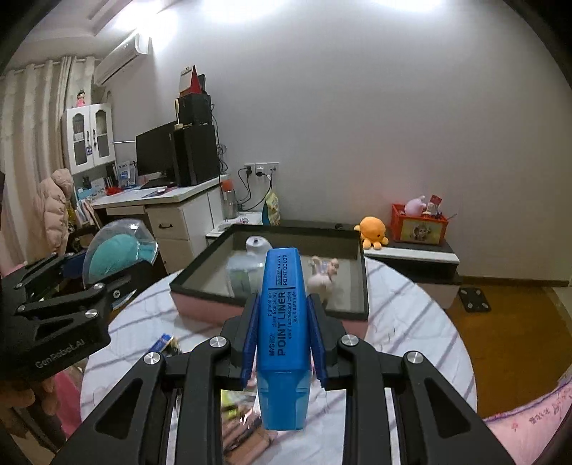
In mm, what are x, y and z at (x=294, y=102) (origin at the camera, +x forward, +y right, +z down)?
(1134, 78, -869)

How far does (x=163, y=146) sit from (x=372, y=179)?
4.758ft

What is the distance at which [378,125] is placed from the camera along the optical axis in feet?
3.480

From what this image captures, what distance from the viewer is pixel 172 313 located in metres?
0.315

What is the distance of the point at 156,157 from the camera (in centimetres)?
138.8

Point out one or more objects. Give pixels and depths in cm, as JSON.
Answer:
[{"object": "round white striped table", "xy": [411, 322], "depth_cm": 26.4}, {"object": "translucent container", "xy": [246, 272], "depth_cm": 26.5}, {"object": "shallow black-rimmed tray", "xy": [363, 283], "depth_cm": 29.9}, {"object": "small pale figurine", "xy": [323, 277], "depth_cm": 31.5}]

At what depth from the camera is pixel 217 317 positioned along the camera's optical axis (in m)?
0.289

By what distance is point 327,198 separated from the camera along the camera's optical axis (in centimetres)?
135.9

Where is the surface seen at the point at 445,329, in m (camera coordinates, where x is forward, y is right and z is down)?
(0.237, 0.238, 0.123)

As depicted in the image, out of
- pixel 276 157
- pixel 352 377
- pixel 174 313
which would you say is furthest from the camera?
pixel 276 157

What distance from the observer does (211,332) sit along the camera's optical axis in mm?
285

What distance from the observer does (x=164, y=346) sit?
0.798 feet

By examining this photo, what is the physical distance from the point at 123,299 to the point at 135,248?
3.9 cm

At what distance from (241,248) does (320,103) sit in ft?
3.582

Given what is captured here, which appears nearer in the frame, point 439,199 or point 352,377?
point 352,377

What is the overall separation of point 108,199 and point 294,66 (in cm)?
171.9

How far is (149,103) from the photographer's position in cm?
137.3

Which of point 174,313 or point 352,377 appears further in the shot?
point 174,313
